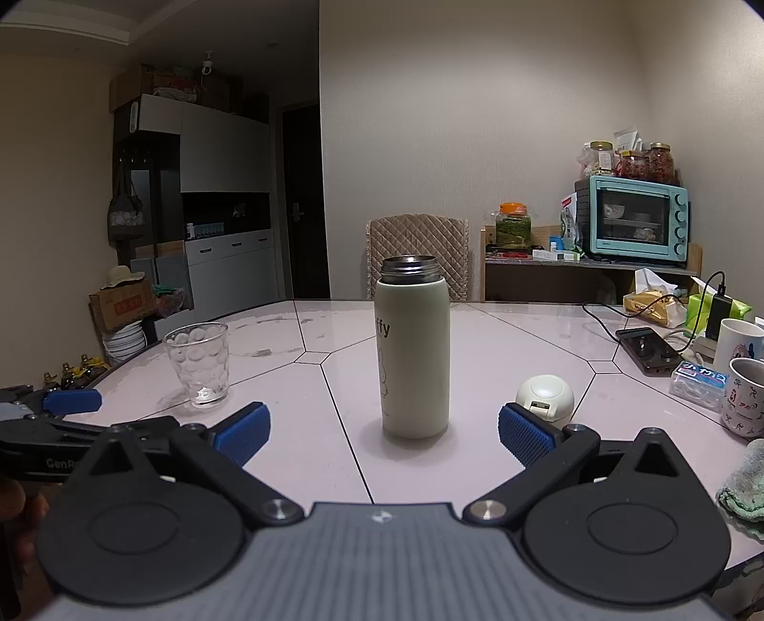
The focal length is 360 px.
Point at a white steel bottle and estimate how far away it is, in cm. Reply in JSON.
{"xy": [412, 305], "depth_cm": 28.9}
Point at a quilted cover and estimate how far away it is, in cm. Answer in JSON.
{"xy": [407, 233], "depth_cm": 143.3}
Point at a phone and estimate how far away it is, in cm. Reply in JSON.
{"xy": [645, 346], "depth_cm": 45.4}
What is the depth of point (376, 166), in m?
1.535
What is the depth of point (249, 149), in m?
2.802
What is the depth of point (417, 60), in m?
1.339
